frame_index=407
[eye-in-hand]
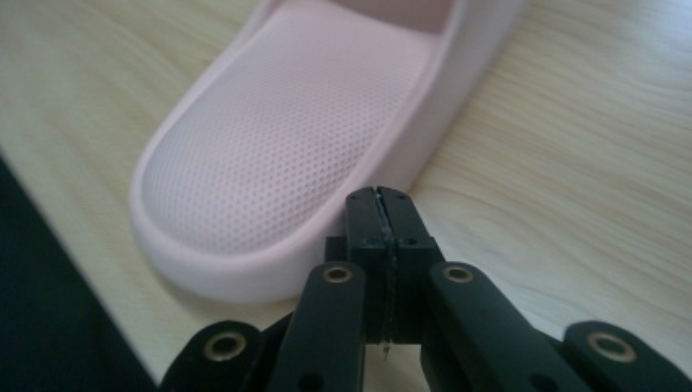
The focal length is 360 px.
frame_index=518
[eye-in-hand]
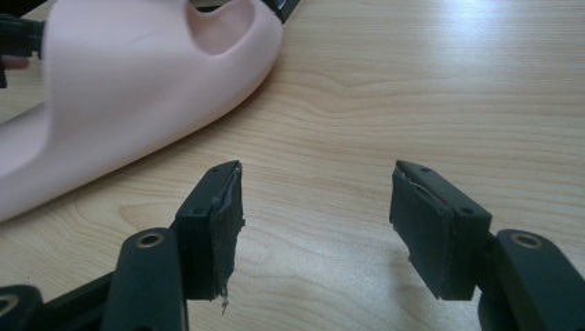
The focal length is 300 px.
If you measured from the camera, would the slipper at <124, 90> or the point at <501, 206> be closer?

the point at <501, 206>

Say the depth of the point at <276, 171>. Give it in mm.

166 mm

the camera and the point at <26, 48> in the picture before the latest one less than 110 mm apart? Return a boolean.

false

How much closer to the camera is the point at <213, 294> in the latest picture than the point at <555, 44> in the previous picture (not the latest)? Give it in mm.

85 mm

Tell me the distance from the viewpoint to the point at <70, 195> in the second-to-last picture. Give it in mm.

153 mm

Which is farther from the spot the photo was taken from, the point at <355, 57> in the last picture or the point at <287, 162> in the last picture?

the point at <355, 57> in the last picture

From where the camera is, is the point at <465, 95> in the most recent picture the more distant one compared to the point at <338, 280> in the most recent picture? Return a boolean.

true

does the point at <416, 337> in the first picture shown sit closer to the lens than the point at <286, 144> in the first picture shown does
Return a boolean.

true

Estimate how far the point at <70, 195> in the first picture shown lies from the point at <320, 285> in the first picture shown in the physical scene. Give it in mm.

145 mm

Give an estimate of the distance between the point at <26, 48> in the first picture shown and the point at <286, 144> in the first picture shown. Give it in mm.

217 mm

